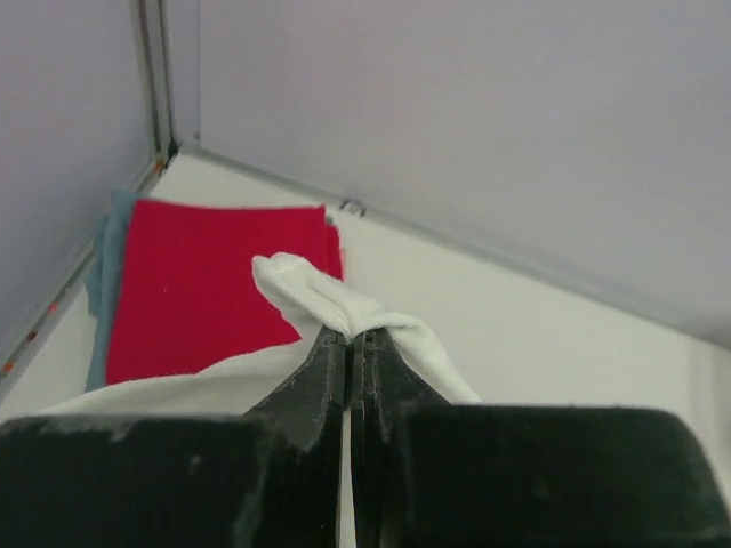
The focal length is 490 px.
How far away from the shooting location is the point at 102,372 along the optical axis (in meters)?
0.470

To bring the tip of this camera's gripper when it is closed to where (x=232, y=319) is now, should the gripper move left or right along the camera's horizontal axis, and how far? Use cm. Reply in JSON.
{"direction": "left", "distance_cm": 12.9}

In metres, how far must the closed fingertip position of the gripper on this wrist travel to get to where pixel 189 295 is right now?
0.385

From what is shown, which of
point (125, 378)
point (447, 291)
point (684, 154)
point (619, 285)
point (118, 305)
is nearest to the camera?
point (125, 378)

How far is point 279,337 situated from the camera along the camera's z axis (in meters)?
0.486

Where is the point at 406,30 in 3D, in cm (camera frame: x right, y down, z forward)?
(4.3, -26.1, 52.6)

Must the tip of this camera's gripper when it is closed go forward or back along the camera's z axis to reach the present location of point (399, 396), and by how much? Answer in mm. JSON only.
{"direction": "back", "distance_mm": 60}

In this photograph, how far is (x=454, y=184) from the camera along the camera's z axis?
67.1 centimetres

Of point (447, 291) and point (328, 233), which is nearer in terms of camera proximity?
point (328, 233)

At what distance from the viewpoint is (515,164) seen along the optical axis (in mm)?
621

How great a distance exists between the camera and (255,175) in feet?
2.372

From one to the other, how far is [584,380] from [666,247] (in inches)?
8.33

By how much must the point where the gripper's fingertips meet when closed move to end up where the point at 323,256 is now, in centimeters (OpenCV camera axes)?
(-4.4, -3.8, 40.3)

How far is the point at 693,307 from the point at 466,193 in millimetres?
391

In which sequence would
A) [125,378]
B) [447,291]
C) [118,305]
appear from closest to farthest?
[125,378] < [118,305] < [447,291]

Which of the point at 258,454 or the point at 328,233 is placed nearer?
the point at 258,454

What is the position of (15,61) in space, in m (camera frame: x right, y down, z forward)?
(-0.291, -0.177, 0.406)

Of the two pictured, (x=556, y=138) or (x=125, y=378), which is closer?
(x=125, y=378)

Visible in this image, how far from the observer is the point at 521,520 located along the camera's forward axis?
0.029 m

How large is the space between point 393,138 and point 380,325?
0.533 m

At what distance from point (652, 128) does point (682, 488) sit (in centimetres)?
61.3

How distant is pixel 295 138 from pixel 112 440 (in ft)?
2.239

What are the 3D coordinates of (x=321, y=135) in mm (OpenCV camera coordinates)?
(-59, -187, 664)

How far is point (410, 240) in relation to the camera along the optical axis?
2.318 feet

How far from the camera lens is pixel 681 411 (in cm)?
66.0

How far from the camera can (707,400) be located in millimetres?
682

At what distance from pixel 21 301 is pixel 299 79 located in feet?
1.328
